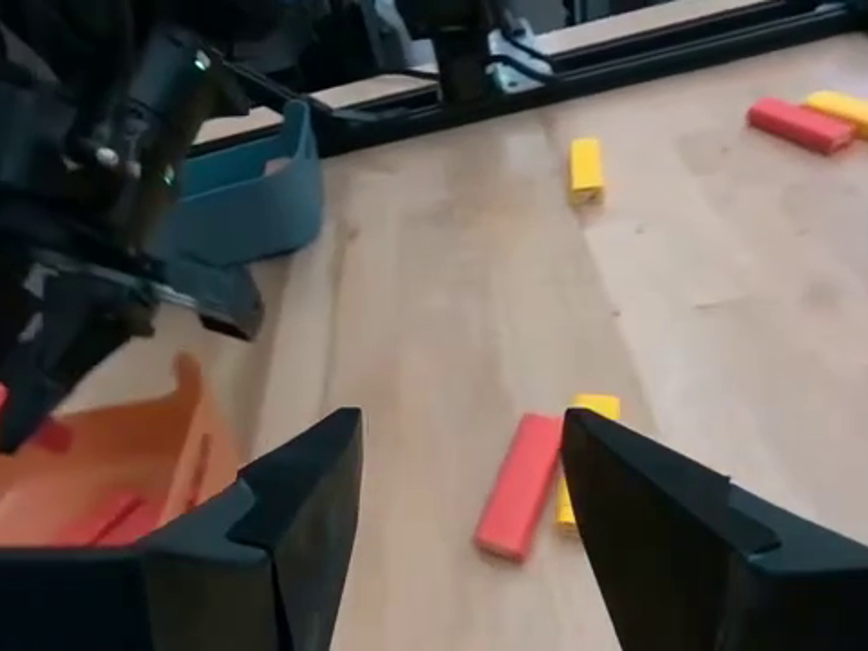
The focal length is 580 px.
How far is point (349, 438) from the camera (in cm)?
8.7
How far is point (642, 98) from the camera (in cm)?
55.0
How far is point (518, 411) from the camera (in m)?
0.335
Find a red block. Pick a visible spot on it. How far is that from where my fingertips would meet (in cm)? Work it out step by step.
Where the fingertips would meet: pixel (469, 427), depth ≈ 10.9 cm
Red block: pixel (818, 132), depth ≈ 42.4 cm
Forward = object depth − fingertip depth = 42.4 − 10.9 = 31.5 cm
Right of the fingertips ≈ 28.8 cm
Down from the fingertips ≈ -16.2 cm
Distance = √(forward² + right² + down²) = √(31.5² + 28.8² + (-16.2)²) = 45.7 cm
